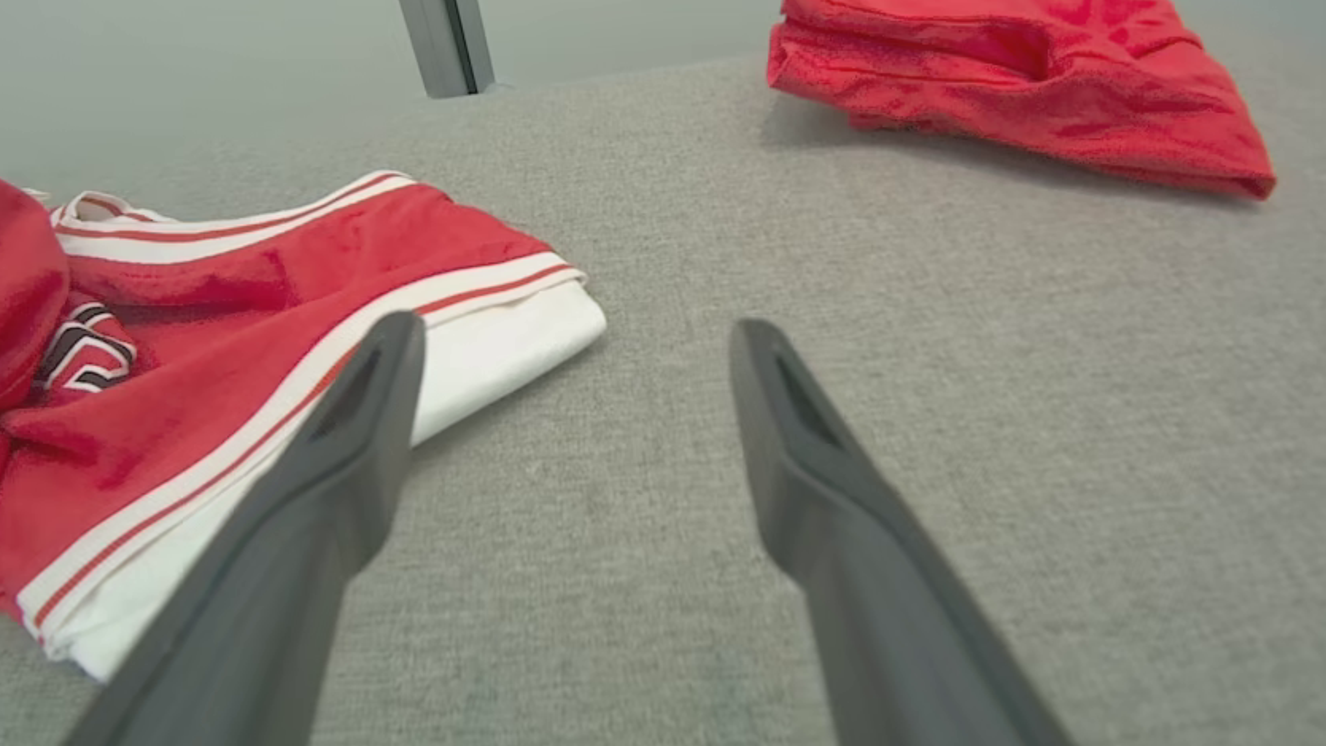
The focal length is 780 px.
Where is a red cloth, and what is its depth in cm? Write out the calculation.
Position in the image: (1004, 38)
Endpoints: (783, 3), (1236, 88)
Span in the image = √((1236 − 783)² + (88 − 3)²) = 461 px
True span ≈ 14.3 cm
Distance from the camera = focal length × true span / span in the image = 780 × 14.3 / 461 = 24.2 cm
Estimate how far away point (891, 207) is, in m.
0.253
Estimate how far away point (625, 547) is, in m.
0.170
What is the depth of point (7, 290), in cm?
20.6
